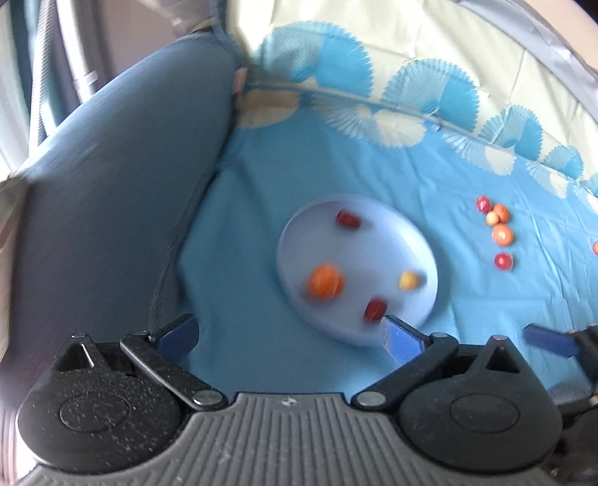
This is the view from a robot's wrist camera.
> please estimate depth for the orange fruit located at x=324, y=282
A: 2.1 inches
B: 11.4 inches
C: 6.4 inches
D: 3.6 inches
B: 11.4 inches
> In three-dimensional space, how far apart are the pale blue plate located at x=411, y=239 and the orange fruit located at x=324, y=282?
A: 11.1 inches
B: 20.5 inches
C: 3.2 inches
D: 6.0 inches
D: 6.0 inches
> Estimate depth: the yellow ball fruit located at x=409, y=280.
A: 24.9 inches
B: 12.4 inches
B: 12.4 inches
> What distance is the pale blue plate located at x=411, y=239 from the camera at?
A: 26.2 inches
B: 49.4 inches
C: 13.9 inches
C: 13.9 inches
